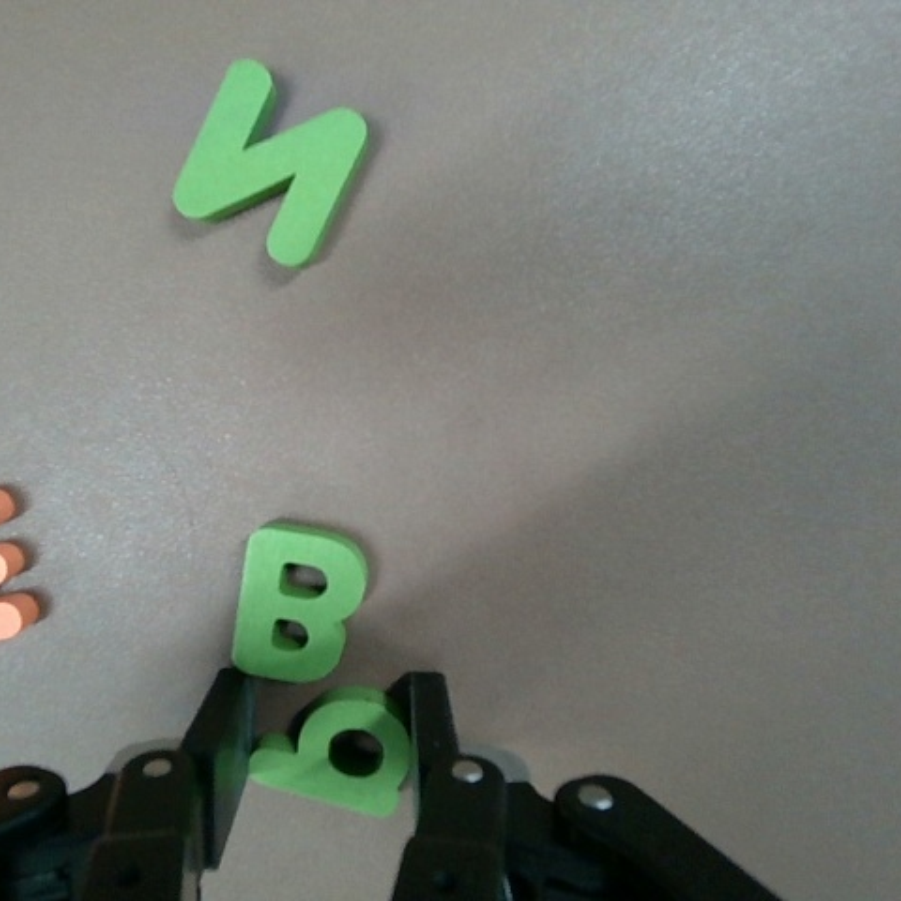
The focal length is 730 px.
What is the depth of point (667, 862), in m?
0.10
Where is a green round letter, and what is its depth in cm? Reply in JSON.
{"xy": [348, 746], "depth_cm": 15.9}
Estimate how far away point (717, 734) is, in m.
0.16
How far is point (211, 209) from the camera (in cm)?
14.1
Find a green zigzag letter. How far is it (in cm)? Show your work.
Pixel: (271, 164)
Opposite edges: (201, 129), (341, 199)
Size in the image = sqrt((341 - 201)**2 + (199 - 129)**2) = 157 px
Physical size ~ 3.0 cm
Depth = focal length * physical size / size in the image = 730 * 3.0 / 157 = 13.9 cm
